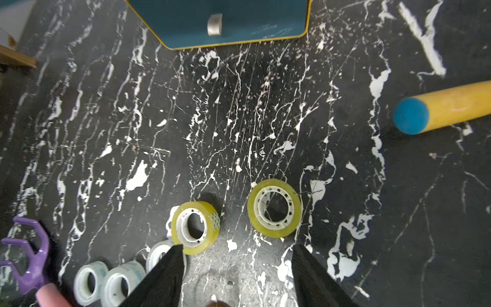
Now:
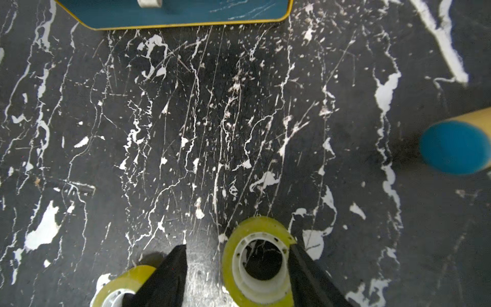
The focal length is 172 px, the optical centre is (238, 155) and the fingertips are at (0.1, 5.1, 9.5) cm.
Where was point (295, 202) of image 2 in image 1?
[306, 161]
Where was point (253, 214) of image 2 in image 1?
[275, 169]
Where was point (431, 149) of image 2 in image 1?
[398, 118]
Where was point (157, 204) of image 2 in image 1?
[210, 162]
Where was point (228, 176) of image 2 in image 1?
[259, 144]
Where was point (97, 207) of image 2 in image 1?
[171, 164]
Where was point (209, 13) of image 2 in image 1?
[249, 35]
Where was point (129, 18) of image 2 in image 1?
[196, 41]
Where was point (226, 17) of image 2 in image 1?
[261, 36]
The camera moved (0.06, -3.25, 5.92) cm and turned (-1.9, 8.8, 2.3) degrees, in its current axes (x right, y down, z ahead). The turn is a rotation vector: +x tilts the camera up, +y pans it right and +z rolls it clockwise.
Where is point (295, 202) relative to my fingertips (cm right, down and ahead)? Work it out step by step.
Same point in image 1: (306, 161)
Lens distortion: small
Without the rotation = (306, 161) rotated by (1.9, -8.8, -2.3) degrees = (277, 153)
Shift in y = 153 - 202 = -49 px
Pixels from centre = 153 - 155 = -2 px
Depth = (focal length * move down - pixels from centre * move ahead) / shift = (172 * (-3.25) - (-2) * 5.92) / (-49) = (-559 - (-11.84)) / (-49) = -547.16 / (-49) = 11.2 cm
Right of the camera ~ 3.7 cm
Down from the camera ~ 2.8 cm
Offset = (right, down, depth) - fingertips = (3.7, 2.8, 11.2) - (0.1, 5.1, 9.5) = (3.6, -2.3, 1.7) cm
Between the fingers? no
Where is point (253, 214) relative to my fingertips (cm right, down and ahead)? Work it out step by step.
Same point in image 1: (275, 169)
Lens distortion: small
Without the rotation = (275, 169) rotated by (1.9, -8.8, -2.3) degrees = (248, 162)
Shift in y = 162 - 214 = -52 px
Pixels from centre = 162 - 155 = 7 px
Depth = (focal length * move down - pixels from centre * move ahead) / shift = (172 * (-3.25) - 7 * 5.92) / (-52) = (-559 - 41.44) / (-52) = -600.44 / (-52) = 11.5 cm
Right of the camera ~ 1.0 cm
Down from the camera ~ 3.7 cm
Offset = (right, down, depth) - fingertips = (1.0, 3.7, 11.5) - (0.1, 5.1, 9.5) = (0.9, -1.4, 2.0) cm
Between the fingers? no
